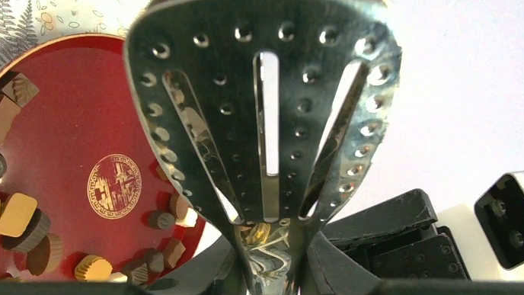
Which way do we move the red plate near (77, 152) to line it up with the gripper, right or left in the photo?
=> right
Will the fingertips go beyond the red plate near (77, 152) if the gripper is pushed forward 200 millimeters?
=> yes
